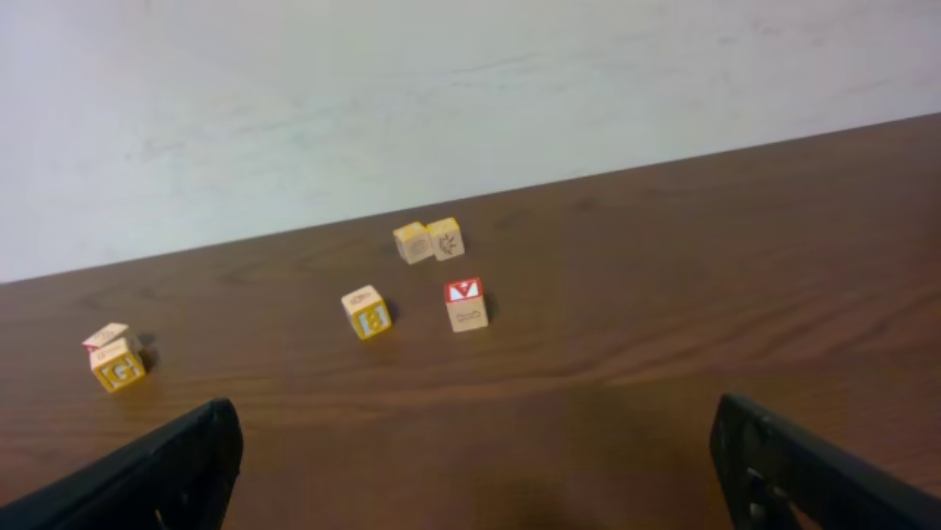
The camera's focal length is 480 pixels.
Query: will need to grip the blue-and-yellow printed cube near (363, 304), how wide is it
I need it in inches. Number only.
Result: 1.2
